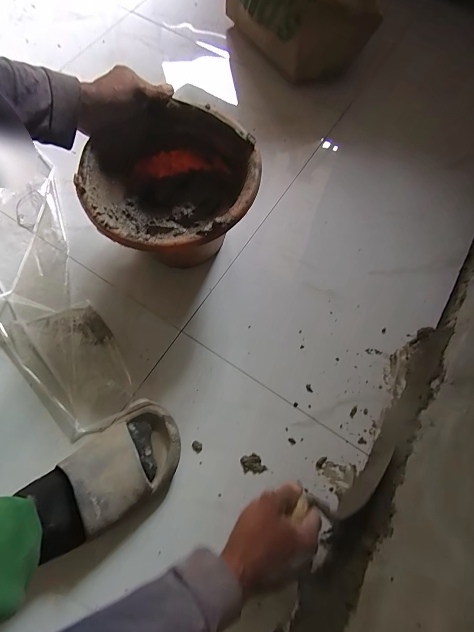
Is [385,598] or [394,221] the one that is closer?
[385,598]

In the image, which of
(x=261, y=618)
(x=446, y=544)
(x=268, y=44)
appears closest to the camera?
(x=446, y=544)

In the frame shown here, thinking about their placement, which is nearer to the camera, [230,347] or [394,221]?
[230,347]

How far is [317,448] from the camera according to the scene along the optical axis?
49.8 centimetres

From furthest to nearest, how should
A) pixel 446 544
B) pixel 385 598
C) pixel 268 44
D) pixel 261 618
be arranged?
pixel 268 44
pixel 261 618
pixel 385 598
pixel 446 544

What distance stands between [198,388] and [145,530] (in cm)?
20.5

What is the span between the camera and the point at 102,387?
1.697ft

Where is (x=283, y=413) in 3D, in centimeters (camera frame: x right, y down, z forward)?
(7.3, 15.3, 51.3)

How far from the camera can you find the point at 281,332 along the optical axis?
1.831 feet

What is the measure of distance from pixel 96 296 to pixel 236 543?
0.430m

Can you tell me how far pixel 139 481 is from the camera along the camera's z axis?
0.430m

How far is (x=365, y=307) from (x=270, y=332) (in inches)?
6.98

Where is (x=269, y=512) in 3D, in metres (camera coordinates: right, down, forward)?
(0.037, 0.225, 0.372)

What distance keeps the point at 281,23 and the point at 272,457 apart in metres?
0.834

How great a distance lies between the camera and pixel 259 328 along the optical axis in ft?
1.831

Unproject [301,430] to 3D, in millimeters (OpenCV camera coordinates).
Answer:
(100, 178, 505)

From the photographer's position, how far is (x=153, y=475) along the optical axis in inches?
17.67

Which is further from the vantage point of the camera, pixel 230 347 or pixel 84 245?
pixel 84 245

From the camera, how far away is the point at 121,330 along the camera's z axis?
1.798ft

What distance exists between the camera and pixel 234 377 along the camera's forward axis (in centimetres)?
52.8

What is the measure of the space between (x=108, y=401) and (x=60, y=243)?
0.310 metres

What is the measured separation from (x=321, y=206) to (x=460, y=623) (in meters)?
0.592

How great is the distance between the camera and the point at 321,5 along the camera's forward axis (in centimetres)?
61.4
